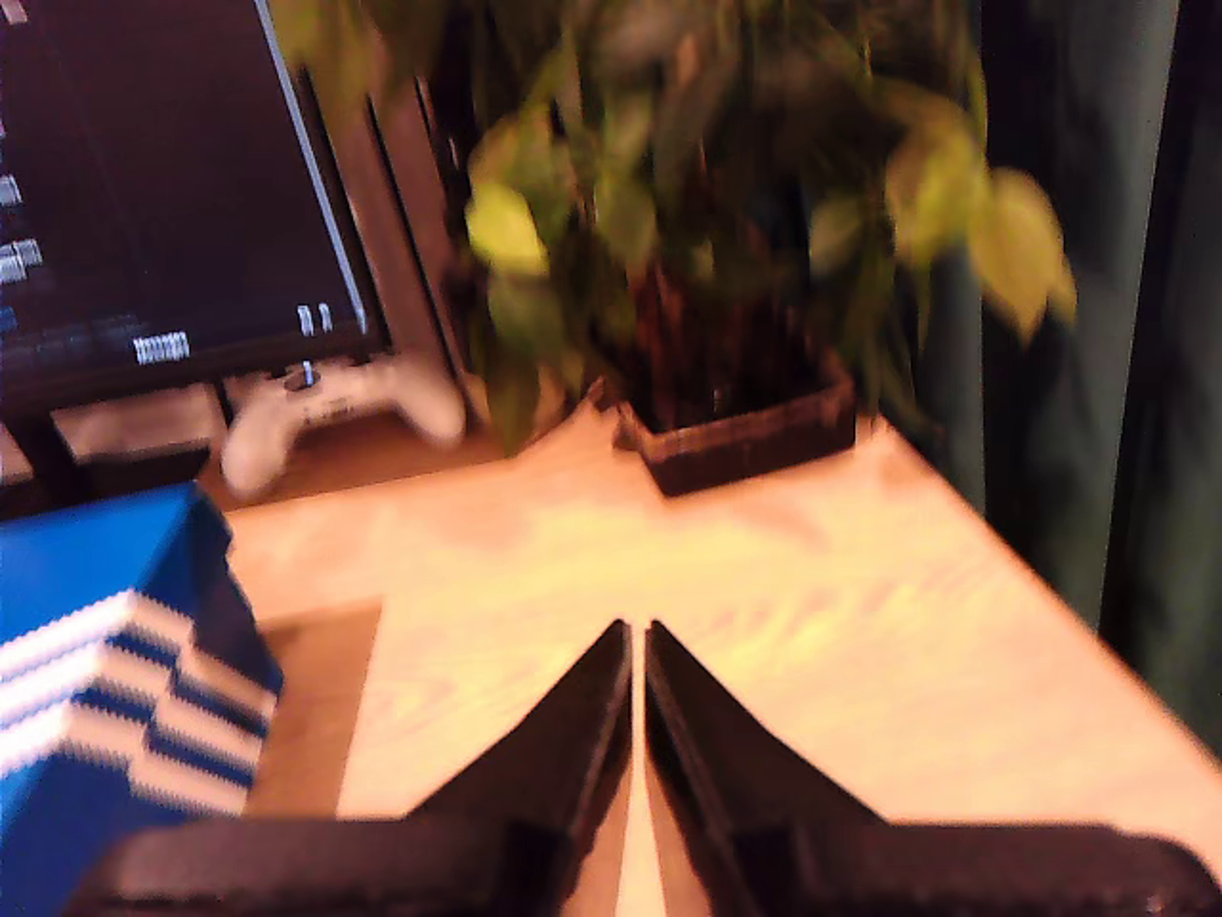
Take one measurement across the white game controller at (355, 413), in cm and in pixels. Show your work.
True size ≈ 15.3 cm
Opposite edges: (223, 447), (455, 389)
Apparent size = sqrt((455 - 223)^2 + (447 - 389)^2) = 239 px
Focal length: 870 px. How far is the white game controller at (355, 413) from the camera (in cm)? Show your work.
Distance = focal length * true size / apparent size = 870 * 15.3 / 239 = 55.7 cm
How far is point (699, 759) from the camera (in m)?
0.089
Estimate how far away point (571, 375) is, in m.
0.548
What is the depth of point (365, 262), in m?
0.435
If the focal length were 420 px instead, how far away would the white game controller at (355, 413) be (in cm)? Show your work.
Distance = focal length * true size / apparent size = 420 * 15.3 / 239 = 26.9 cm
